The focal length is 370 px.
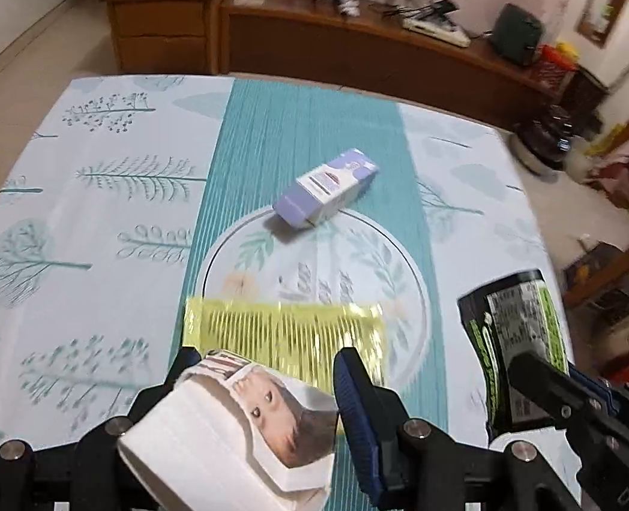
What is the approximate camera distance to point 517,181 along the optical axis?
0.46 m

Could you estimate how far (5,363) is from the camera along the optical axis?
0.21 metres

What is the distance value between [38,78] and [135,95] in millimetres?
1719

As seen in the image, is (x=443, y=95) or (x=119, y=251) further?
(x=443, y=95)

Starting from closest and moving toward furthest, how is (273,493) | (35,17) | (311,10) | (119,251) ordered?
(273,493) → (119,251) → (311,10) → (35,17)

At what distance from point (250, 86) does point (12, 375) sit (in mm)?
431

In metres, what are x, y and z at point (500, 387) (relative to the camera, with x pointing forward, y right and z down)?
(0.148, 0.088, 0.059)

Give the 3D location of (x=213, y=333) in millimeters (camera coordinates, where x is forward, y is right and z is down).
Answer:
(259, -73, 57)

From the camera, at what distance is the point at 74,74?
142.7 cm

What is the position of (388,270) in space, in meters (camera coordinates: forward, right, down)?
(0.337, 0.068, 0.014)

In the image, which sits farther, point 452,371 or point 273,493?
point 452,371

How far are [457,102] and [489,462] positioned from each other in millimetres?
1908

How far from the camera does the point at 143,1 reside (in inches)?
42.69

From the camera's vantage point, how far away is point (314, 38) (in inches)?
54.74

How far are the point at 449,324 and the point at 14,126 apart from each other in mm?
1822

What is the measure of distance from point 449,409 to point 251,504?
26.1cm

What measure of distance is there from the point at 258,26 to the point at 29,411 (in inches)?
62.20

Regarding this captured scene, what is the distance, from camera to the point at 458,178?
42.9 centimetres

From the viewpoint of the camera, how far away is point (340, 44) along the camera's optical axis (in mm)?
1413

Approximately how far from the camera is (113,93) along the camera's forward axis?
1.318 ft

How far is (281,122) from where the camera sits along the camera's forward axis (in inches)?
16.41

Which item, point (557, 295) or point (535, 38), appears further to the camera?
point (535, 38)

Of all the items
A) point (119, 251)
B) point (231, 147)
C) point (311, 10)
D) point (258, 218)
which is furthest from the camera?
point (311, 10)
